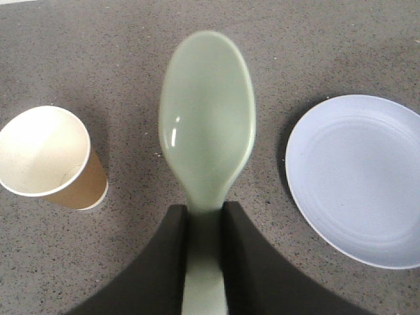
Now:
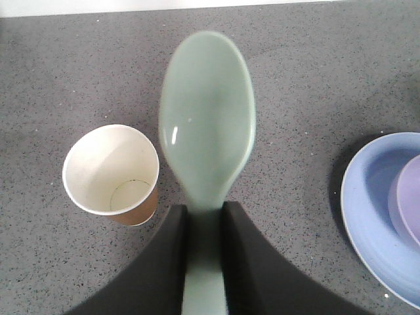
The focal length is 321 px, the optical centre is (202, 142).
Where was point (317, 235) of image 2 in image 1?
[266, 202]
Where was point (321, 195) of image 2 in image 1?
[270, 163]
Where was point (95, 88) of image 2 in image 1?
[39, 77]
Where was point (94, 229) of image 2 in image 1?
[46, 216]
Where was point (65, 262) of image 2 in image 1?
[17, 250]
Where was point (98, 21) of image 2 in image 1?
[39, 8]
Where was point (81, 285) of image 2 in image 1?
[35, 271]
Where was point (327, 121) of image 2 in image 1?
[274, 91]
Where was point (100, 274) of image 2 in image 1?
[53, 259]
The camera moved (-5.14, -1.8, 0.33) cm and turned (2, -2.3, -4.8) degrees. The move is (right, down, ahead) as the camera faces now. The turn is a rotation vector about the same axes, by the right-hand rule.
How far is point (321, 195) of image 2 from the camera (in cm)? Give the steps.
Same point in image 1: (270, 163)
Lens distortion: small
With the camera's turn undone = (270, 163) rotated by (-2, 2.3, 4.8) degrees = (281, 181)
Disparity in x = 281 − 321 = -40 px
Pixels from centre = 281 − 202 = 79 px
Depth = (focal length × move right − pixels from centre × move ahead) / disparity = (321 × (-5.14) − 79 × 0.33) / (-40) = (-1649.94 − 26.07) / (-40) = -1676.01 / (-40) = 41.9 cm
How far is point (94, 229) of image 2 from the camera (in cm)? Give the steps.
Same point in image 1: (46, 216)
Lens distortion: small
With the camera's turn undone = (46, 216) rotated by (-2, 2.3, 4.8) degrees = (54, 214)
Disparity in x = 54 − 94 = -40 px
Pixels from centre = 54 − 202 = -148 px
Depth = (focal length × move right − pixels from centre × move ahead) / disparity = (321 × (-5.14) − (-148) × 0.33) / (-40) = (-1649.94 − (-48.84)) / (-40) = -1601.1 / (-40) = 40.0 cm
